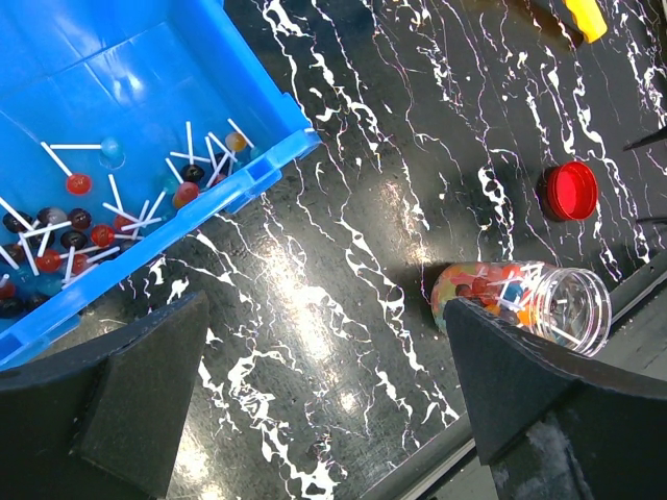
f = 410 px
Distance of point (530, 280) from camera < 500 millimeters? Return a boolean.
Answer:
True
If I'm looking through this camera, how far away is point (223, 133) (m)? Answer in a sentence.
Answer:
The camera sees point (223, 133) at a depth of 0.31 meters.
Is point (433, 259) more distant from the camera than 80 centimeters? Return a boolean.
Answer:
False
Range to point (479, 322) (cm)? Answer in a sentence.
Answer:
Point (479, 322) has a depth from the camera of 12 centimeters.
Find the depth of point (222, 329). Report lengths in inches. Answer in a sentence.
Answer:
The camera sees point (222, 329) at a depth of 12 inches.
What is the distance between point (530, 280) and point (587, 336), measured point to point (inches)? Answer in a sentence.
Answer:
Taking depth into account, point (530, 280) and point (587, 336) are 2 inches apart.
